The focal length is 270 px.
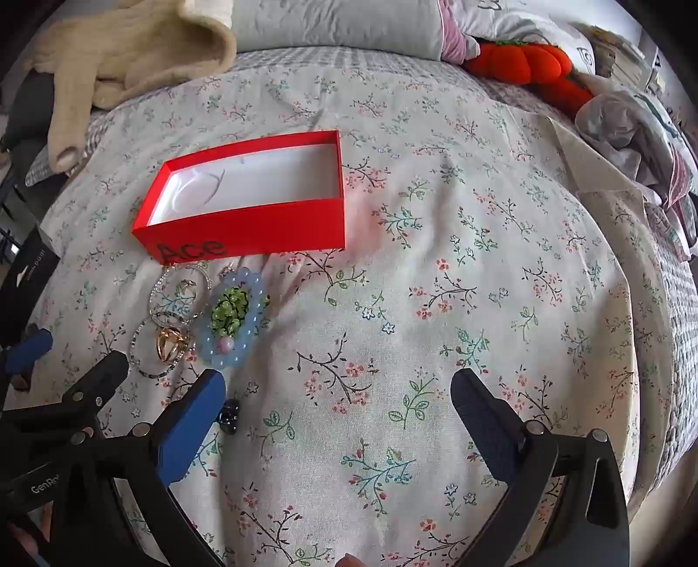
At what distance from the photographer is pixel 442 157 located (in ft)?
0.92

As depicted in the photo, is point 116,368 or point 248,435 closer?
point 116,368

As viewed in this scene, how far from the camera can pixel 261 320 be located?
0.20 m

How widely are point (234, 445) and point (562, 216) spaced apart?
0.42 metres

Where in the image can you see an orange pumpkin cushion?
(528, 60)

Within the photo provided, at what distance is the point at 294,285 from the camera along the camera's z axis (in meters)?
0.20

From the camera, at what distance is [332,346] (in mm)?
182

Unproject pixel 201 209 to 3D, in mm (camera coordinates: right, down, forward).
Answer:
(-123, -75, 205)

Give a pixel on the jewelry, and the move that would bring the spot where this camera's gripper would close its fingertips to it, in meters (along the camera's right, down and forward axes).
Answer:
[230,318], offset (-0.085, -0.018, 0.064)

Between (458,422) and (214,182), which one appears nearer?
(458,422)

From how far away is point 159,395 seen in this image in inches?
6.38

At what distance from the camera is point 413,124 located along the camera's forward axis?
0.35 m

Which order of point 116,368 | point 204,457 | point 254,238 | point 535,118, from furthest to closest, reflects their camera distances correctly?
point 535,118 > point 254,238 > point 204,457 > point 116,368

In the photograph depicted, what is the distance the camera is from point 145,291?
0.673 feet

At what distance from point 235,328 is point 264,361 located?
1.49 inches

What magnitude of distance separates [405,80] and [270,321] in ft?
1.49

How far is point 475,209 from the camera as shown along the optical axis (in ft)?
0.80

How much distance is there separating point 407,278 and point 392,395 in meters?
0.09

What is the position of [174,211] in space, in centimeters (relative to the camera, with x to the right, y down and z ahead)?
(-15.5, -7.8, 20.6)
